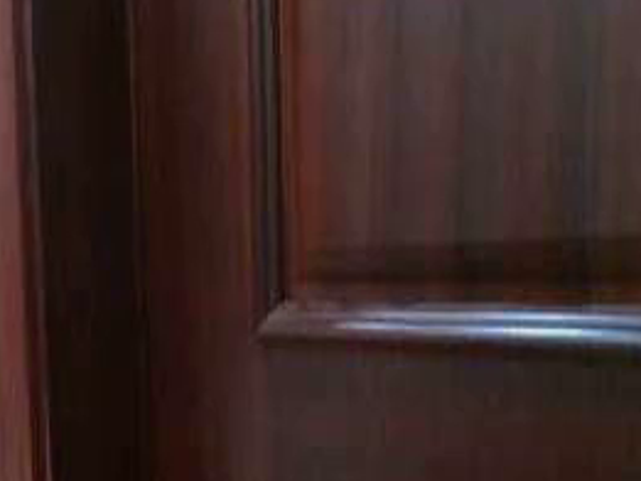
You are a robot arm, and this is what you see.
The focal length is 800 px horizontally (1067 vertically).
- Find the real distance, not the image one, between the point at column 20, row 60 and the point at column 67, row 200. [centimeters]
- They're about 8.1 centimeters apart.
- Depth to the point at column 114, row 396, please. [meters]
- 0.599 meters, roughly.
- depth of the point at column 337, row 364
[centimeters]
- Approximately 52.8 centimeters.
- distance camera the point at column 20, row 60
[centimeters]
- It's about 54.5 centimeters away.
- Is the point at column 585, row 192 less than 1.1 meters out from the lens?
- yes
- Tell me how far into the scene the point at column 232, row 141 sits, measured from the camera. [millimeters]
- The depth is 572 millimeters.
